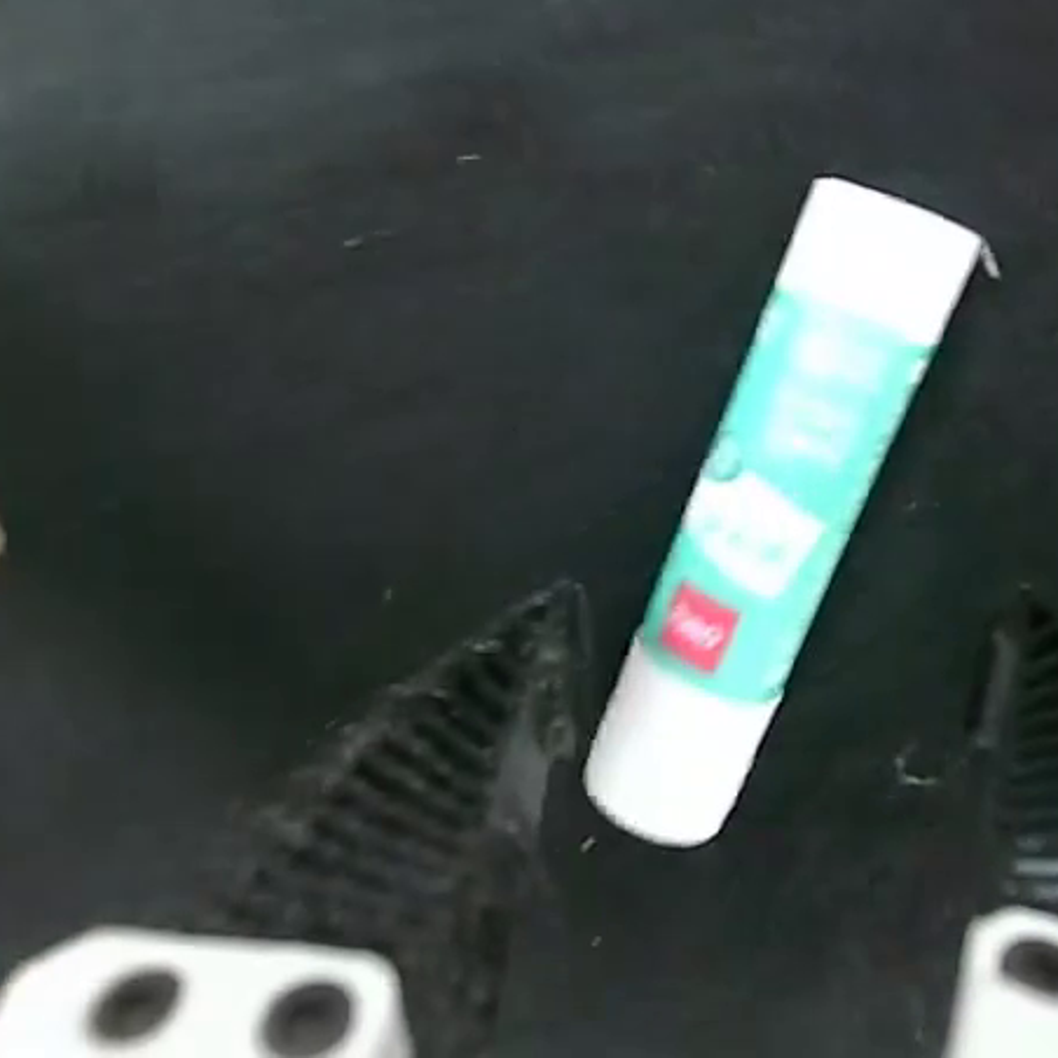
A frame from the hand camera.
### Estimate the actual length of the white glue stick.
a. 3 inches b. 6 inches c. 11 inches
a.

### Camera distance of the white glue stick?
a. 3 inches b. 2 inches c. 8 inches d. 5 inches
d.

